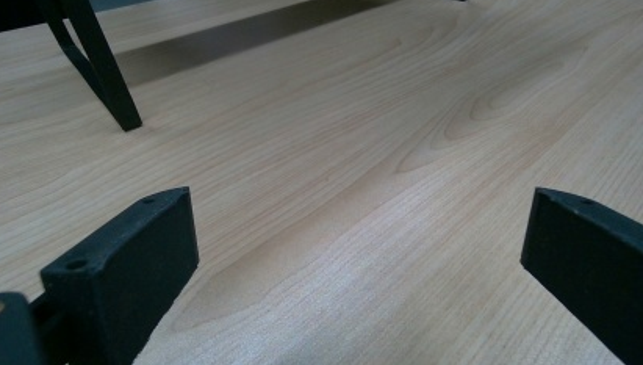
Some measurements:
Which is farther out, the spot at <313, 298> or the spot at <13, 138>?
The spot at <13, 138>
Which is farther out, the spot at <89, 122> or the spot at <75, 69>?
The spot at <75, 69>
Which is farther out, the spot at <543, 149> or the spot at <27, 231>?
The spot at <543, 149>
Say the depth of the spot at <371, 321>. (Unit: metres) No need to be exact.
Roughly 0.10 m
Estimate how far the spot at <27, 231> lies from the spot at <313, 298> in the physical scene. (Unit: metres) No need to be exact.
Roughly 0.11 m
